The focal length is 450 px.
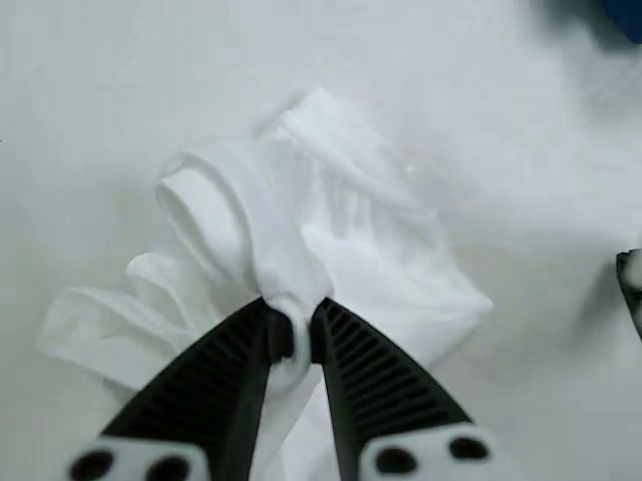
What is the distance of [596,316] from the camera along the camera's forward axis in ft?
0.713

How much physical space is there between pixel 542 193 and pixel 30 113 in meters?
0.256

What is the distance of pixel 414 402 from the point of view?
8.4 cm

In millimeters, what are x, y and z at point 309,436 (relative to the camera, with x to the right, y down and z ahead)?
(-5, 93, 216)

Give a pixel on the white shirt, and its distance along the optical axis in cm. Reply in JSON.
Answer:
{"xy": [352, 241], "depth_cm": 20.6}

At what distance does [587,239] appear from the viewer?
21.6 centimetres

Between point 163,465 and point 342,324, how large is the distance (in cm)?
5.3

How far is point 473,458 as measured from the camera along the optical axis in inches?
2.85

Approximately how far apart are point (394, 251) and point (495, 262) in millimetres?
51

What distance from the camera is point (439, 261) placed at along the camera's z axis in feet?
0.706

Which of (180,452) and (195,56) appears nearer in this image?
(180,452)

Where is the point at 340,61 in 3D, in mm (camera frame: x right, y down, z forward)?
(10, -87, 219)

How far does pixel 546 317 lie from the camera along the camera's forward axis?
0.218 meters

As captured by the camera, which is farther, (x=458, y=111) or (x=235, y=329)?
(x=458, y=111)

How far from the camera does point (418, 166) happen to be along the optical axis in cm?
21.8

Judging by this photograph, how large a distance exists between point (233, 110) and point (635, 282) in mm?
198

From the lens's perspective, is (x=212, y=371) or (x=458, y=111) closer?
(x=212, y=371)

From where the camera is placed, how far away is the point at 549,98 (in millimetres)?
214
